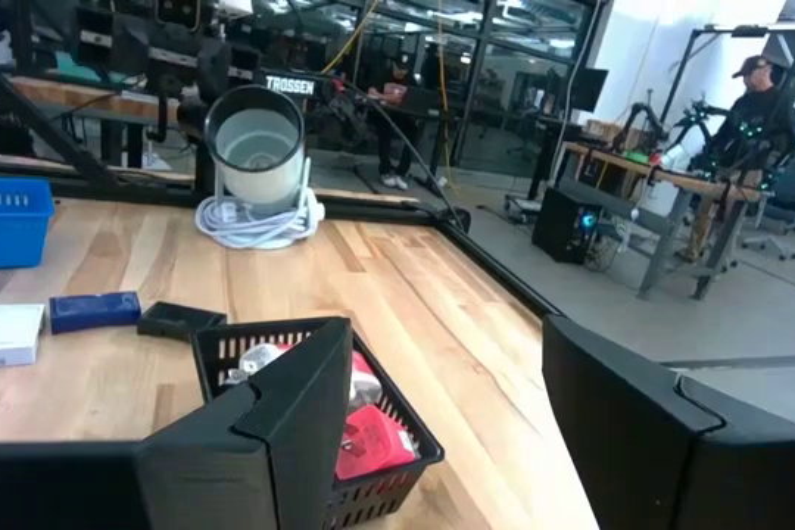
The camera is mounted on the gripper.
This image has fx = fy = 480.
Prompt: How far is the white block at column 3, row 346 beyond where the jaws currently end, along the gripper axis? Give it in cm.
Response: Around 18.6 centimetres.

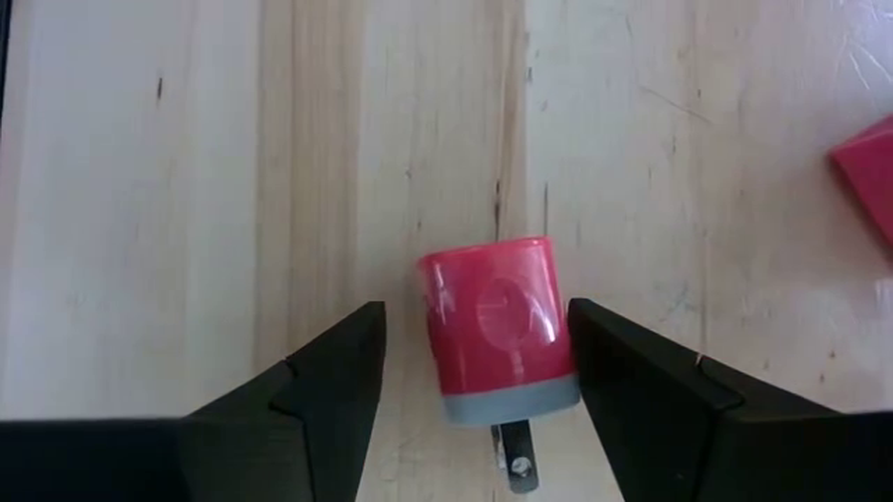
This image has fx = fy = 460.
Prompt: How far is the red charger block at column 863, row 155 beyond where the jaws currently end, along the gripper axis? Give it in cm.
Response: Around 1.3 centimetres.

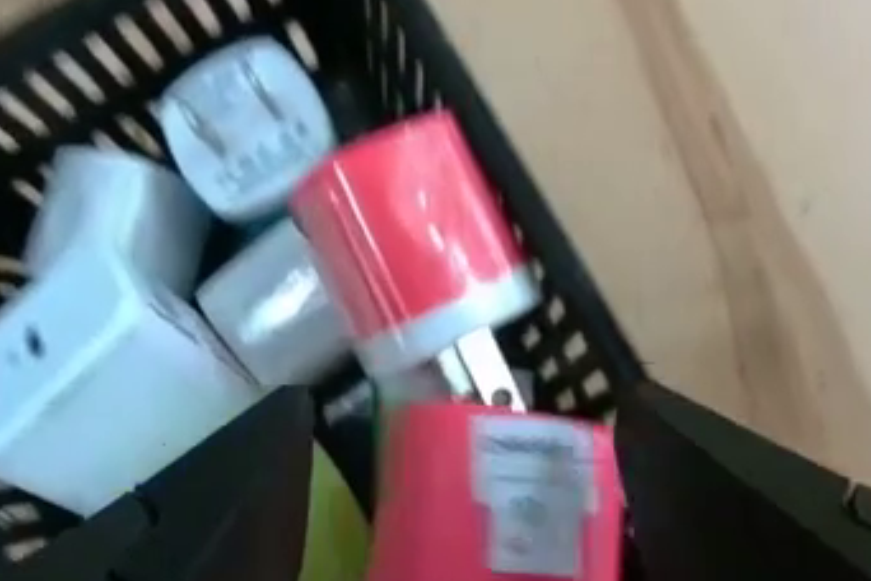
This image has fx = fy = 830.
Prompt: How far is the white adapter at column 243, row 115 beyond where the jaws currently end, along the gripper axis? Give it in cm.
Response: Around 6.2 centimetres.

